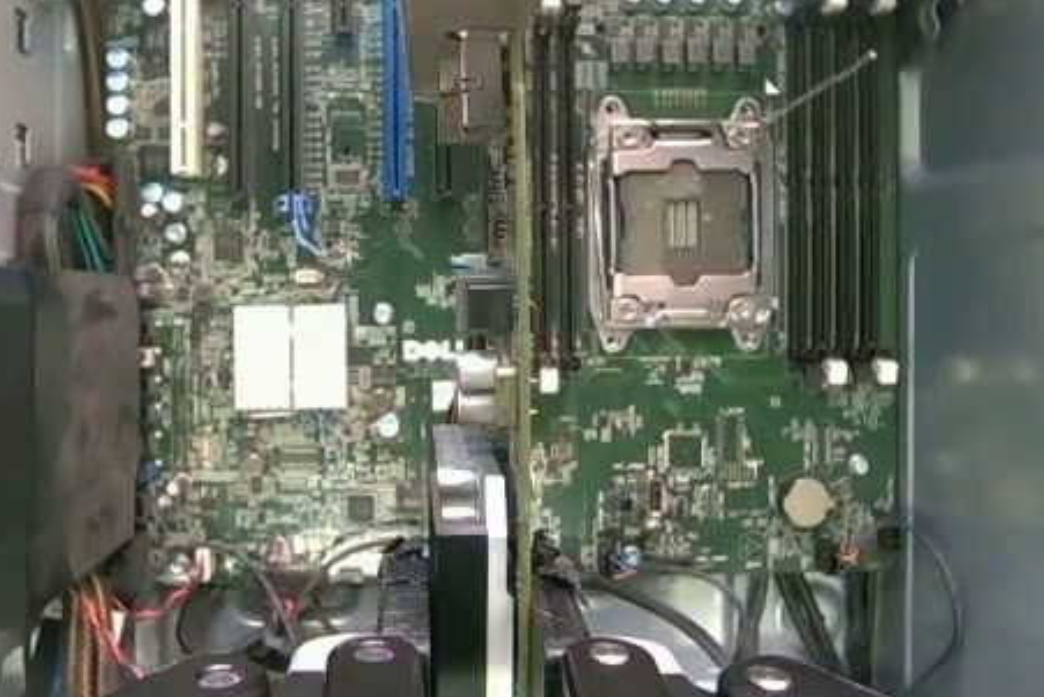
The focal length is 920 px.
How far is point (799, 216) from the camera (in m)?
0.369
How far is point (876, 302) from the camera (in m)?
0.369
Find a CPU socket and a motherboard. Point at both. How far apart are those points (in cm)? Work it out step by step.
CPU socket: pixel (677, 188), depth ~ 36.8 cm
Motherboard: pixel (702, 84), depth ~ 36.9 cm
Difference across the image ~ 4.4 cm
Depth difference = 36.9 - 36.8 = 0.1 cm
Straight-line distance = sqrt(difference across the image**2 + depth difference**2) = sqrt(4.4**2 + 0.1**2) = 4.4 cm
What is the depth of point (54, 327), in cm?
26.2
